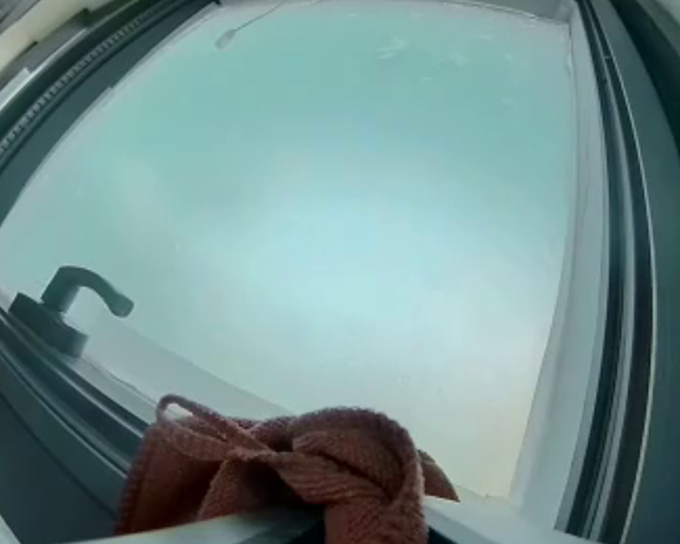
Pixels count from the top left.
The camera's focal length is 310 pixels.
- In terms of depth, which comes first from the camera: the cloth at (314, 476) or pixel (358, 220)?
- The cloth at (314, 476).
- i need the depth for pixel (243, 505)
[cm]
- 7.8 centimetres.
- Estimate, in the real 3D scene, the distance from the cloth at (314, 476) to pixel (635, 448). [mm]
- 116 millimetres.
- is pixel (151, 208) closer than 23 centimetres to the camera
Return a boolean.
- False
